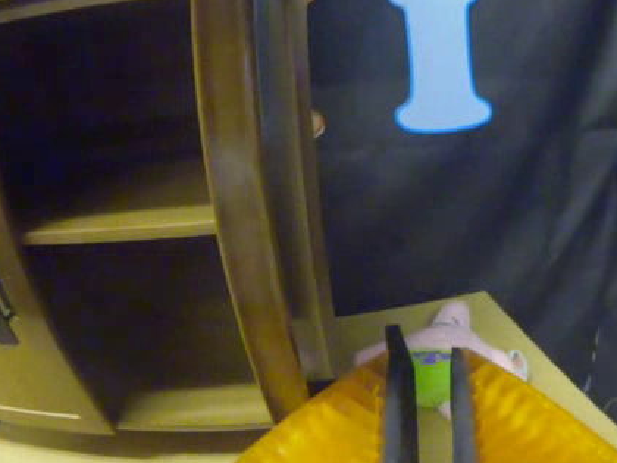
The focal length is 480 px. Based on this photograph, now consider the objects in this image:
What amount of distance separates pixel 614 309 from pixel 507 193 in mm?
530

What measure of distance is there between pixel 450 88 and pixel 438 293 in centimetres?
49.3

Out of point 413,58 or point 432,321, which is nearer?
point 413,58

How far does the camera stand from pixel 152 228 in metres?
0.395

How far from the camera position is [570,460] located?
78 mm

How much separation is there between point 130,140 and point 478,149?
61.2 cm

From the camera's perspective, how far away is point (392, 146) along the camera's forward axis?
82.0 cm

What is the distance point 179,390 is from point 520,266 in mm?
753

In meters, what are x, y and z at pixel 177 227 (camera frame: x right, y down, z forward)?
(-0.114, -0.001, 0.398)

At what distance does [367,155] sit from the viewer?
32.57 inches

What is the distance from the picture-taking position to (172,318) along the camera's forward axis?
0.790m

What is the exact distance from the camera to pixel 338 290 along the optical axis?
0.967 meters

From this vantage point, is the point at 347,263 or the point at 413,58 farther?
the point at 347,263

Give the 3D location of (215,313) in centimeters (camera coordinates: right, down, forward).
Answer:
(-16.6, 16.4, 80.7)

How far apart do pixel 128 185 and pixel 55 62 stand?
12.26 inches

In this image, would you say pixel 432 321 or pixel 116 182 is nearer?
pixel 116 182

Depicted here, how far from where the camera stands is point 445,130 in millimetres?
800

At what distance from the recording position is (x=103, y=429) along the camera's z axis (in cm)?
50.2

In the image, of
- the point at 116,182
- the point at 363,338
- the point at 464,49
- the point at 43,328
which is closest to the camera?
the point at 43,328

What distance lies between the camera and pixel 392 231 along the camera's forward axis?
903mm

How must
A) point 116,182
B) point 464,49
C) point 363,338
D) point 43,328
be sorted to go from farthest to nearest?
point 363,338 → point 464,49 → point 116,182 → point 43,328

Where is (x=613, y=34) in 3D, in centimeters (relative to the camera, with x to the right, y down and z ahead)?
(58.5, -42.6, 70.1)

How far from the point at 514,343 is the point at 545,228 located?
1.124ft
